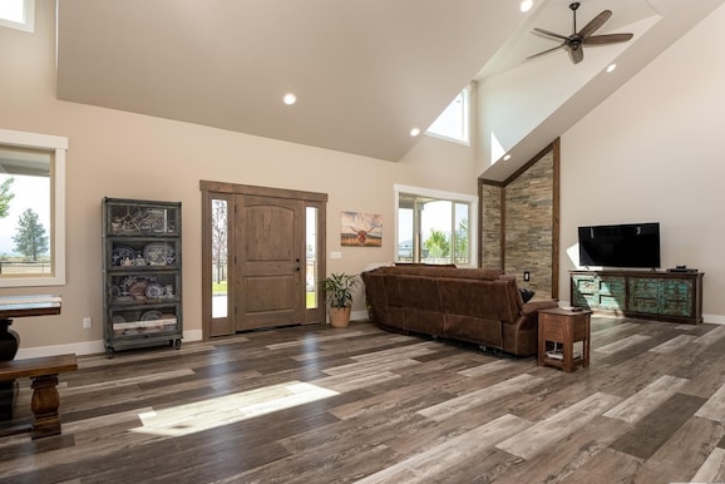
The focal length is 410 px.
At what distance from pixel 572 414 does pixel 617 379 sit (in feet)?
3.75

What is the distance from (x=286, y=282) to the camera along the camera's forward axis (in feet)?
20.8

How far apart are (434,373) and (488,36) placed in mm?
4363

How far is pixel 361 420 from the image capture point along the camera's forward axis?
2872 millimetres

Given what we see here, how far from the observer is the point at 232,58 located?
486 cm

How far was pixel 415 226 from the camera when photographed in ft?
26.9

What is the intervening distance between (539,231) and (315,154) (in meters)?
5.30

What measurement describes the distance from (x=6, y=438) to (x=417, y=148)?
6940 millimetres

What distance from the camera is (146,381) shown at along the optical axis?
377 centimetres

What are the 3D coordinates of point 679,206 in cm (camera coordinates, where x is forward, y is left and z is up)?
(694, -541, 61)

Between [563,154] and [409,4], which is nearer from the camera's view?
[409,4]

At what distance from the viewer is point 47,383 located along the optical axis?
274cm

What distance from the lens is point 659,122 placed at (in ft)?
23.7

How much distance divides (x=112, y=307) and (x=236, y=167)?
237 centimetres

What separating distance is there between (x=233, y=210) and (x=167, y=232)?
1033 mm

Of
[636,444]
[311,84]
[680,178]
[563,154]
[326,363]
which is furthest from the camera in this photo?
[563,154]

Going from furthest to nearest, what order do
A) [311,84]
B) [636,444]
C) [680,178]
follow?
[680,178], [311,84], [636,444]

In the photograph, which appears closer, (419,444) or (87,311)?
(419,444)

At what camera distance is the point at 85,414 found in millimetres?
3033

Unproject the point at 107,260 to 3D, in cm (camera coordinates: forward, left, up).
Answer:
(466, 282, -20)

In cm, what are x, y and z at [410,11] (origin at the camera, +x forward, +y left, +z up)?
(486, -57, 270)

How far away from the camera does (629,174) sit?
7.58 m

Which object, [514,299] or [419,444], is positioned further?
[514,299]
